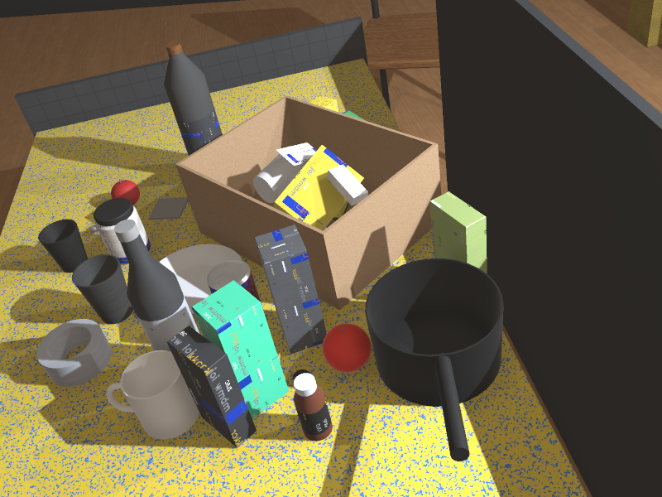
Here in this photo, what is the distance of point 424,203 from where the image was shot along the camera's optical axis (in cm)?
125.4

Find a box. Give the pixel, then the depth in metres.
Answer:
(292, 287), 1.032 metres

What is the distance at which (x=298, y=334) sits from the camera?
109.3 cm

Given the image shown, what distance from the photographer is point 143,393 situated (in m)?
1.06

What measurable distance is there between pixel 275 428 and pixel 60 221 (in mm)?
673

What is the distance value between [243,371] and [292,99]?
0.68 meters

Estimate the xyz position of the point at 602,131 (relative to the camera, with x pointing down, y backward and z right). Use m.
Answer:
(-0.186, -1.080, 0.431)

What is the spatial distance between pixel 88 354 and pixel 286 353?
1.079 feet

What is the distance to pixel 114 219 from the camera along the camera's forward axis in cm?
130.3

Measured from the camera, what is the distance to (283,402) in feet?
3.42

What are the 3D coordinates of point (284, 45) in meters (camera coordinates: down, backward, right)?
(-0.558, -1.867, -0.128)

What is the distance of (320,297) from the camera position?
3.934ft

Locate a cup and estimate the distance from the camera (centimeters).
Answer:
(66, 248), 133.5 centimeters

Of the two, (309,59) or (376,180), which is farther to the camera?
(309,59)

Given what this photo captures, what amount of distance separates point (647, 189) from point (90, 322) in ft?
3.03

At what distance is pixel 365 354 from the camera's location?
103.5cm

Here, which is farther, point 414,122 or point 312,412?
point 414,122

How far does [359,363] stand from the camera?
1.03m

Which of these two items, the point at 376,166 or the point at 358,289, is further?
the point at 376,166
